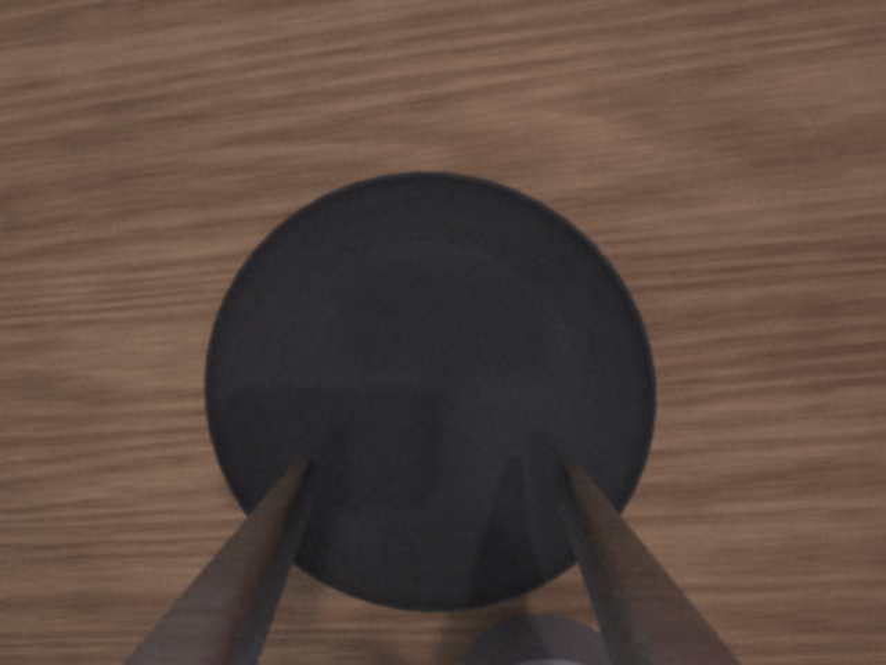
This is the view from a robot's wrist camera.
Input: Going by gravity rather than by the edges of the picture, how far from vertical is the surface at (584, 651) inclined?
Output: about 0 deg
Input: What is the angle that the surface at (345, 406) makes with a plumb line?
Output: about 90 deg
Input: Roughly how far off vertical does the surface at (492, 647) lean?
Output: about 0 deg
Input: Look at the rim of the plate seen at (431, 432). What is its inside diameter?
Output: about 15.2 cm
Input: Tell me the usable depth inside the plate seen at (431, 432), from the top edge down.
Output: about 0.9 cm
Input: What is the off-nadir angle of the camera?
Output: about 8 deg
